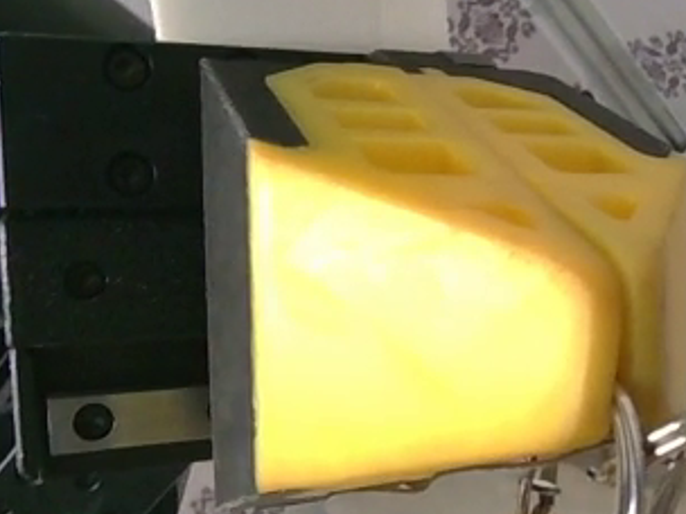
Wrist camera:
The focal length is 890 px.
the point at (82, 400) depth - 5.6 inches
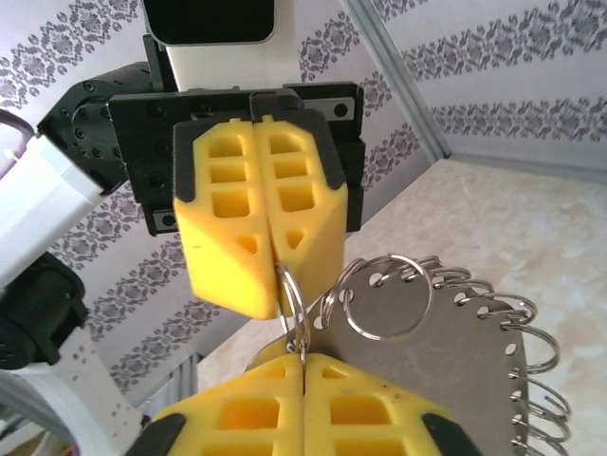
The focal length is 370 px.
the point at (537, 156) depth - 24.9 inches
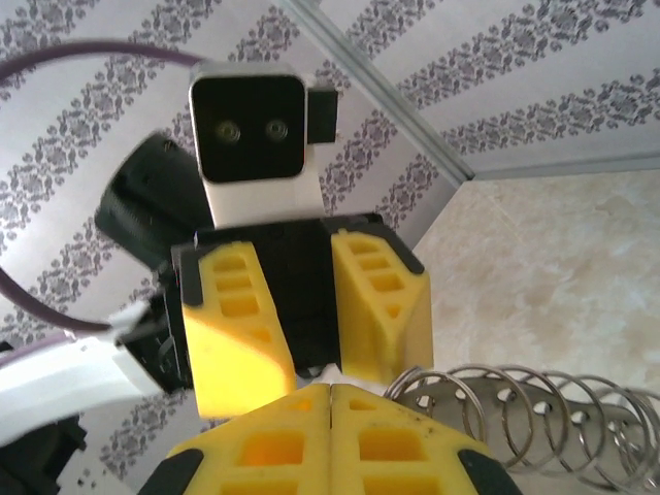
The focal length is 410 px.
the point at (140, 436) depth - 30.4 inches
